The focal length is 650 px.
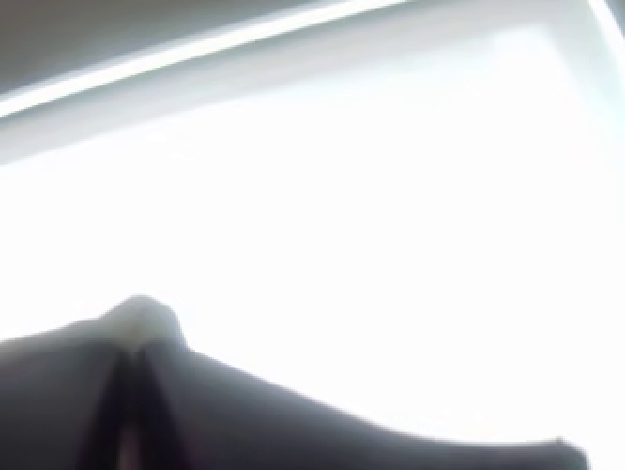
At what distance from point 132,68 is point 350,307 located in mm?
470

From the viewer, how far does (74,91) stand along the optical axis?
2.993 ft

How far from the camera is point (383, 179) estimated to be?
87.8cm

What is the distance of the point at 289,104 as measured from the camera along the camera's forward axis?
2.967ft

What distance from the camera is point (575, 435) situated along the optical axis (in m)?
0.80

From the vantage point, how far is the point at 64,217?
34.40 inches

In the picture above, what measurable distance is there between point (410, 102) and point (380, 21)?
13.6 cm

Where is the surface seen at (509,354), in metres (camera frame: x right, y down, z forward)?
(0.268, 0.158, 0.825)

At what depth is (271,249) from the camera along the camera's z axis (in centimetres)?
86.1

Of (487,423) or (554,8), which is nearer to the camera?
(487,423)

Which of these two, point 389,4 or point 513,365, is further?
point 389,4

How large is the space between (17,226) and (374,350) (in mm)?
535

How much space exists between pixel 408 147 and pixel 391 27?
18.9cm

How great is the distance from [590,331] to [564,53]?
0.40m

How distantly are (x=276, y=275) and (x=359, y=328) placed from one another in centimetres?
13.0

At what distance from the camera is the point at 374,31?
0.93m

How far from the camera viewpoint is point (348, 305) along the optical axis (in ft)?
2.77

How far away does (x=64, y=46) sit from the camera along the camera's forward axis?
3.036 ft

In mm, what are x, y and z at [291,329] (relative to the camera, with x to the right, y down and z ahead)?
(-24, 123, 837)

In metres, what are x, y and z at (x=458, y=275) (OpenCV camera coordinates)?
(0.198, 0.055, 0.850)
